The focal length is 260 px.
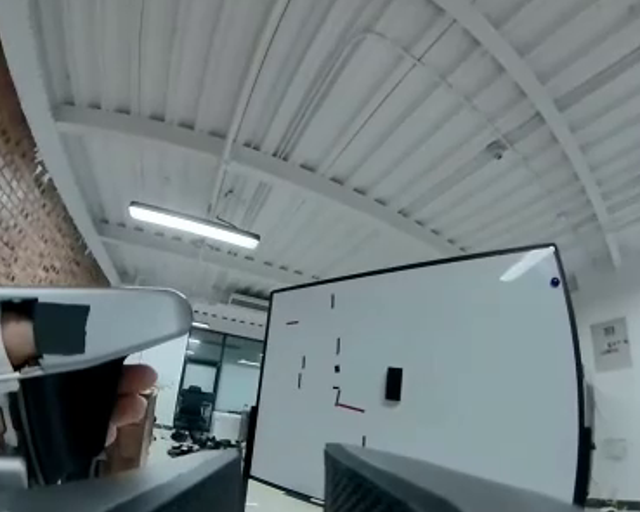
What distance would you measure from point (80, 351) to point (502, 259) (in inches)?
41.25

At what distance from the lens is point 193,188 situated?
93.21 inches

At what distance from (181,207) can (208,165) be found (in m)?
0.747

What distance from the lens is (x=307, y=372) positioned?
976 millimetres

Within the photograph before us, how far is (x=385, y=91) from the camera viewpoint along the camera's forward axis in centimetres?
159.6

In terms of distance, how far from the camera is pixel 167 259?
337.2 cm

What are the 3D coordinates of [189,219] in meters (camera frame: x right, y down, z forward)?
(-1.069, -0.339, 2.056)

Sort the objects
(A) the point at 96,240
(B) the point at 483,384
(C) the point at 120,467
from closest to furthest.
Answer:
(B) the point at 483,384
(C) the point at 120,467
(A) the point at 96,240

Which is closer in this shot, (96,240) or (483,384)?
(483,384)

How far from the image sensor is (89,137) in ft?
5.595

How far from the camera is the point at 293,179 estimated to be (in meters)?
2.096

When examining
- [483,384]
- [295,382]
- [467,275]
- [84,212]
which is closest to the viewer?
[483,384]

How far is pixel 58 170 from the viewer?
1.552 m

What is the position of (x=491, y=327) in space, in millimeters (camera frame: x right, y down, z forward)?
(547, 198, 748)

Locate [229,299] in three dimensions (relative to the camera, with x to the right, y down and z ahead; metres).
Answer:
(-1.444, 0.668, 3.995)

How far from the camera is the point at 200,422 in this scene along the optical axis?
12.266 feet

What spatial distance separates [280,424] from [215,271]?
3133 mm

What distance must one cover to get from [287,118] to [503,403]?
6.414 ft

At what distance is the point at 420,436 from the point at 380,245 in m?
2.537

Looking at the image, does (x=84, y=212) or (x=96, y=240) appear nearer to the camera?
(x=84, y=212)

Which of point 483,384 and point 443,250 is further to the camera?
point 443,250

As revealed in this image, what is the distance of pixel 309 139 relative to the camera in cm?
194.5

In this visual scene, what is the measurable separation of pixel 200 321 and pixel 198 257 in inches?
54.20
